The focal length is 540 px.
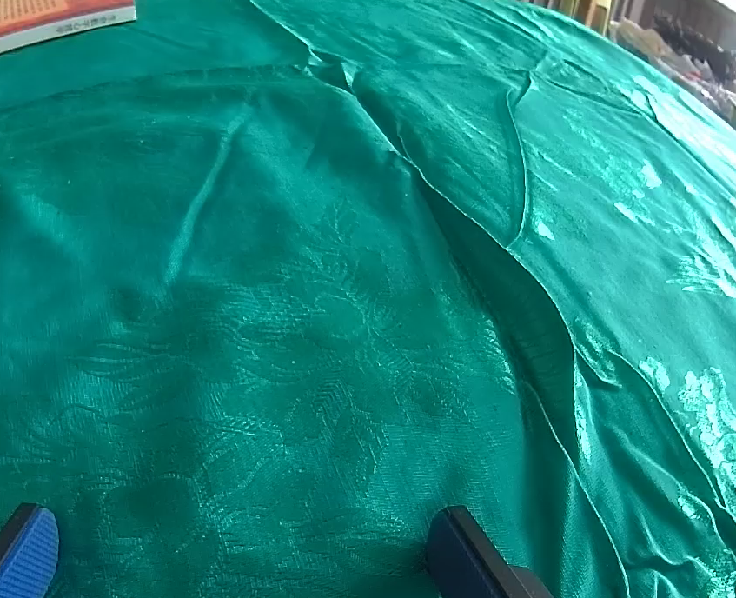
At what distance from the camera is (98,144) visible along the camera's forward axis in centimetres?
21.5

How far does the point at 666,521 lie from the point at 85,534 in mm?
158

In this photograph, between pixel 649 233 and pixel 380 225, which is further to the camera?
pixel 649 233

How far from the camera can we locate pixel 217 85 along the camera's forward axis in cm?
26.8

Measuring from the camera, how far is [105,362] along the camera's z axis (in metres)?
0.135

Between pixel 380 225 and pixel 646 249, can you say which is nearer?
pixel 380 225

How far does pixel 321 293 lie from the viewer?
167 millimetres

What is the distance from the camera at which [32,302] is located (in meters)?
0.145

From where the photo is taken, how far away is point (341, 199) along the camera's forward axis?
0.206 m

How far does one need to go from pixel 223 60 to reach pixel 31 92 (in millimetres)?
118

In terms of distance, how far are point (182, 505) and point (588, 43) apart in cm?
62.1

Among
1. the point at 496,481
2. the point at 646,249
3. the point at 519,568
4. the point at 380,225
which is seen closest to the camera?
the point at 519,568

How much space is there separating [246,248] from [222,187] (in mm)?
39

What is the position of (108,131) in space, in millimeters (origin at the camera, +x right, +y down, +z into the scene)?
(-118, -83, 224)

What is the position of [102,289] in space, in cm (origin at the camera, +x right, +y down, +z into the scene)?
(-8.3, -0.4, 15.4)

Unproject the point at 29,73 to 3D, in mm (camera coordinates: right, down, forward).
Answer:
(-208, -158, 277)

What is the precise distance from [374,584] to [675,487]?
10.0 centimetres

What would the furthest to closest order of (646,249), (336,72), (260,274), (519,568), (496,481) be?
1. (336,72)
2. (646,249)
3. (260,274)
4. (496,481)
5. (519,568)

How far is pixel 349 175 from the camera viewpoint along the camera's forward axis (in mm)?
218

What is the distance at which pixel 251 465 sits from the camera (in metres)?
0.122

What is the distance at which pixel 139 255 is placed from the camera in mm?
167

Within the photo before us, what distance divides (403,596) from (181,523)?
0.054 meters

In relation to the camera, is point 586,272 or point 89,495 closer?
point 89,495
